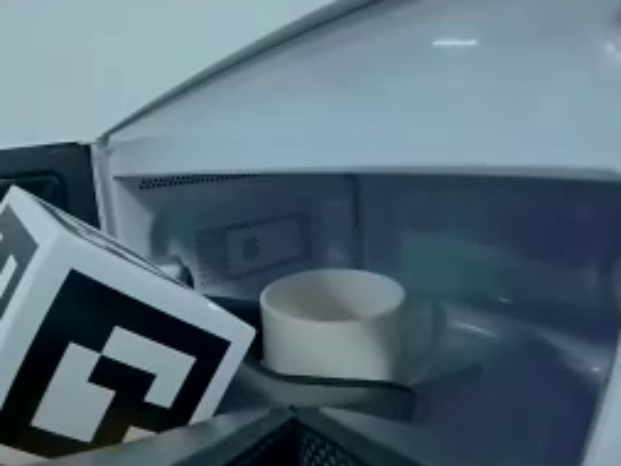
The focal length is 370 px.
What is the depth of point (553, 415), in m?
0.230
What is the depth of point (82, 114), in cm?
150.3
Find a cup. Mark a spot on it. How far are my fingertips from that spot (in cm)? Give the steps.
Where the fingertips would meet: at (272, 411), depth ≈ 10.7 cm
Cup: at (320, 307), depth ≈ 23.2 cm
Forward = object depth − fingertip depth = 23.2 − 10.7 = 12.5 cm
Right of the fingertips ≈ 2.3 cm
Down from the fingertips ≈ -0.9 cm
Distance = √(forward² + right² + down²) = √(12.5² + 2.3² + (-0.9)²) = 12.7 cm
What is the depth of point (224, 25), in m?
1.557
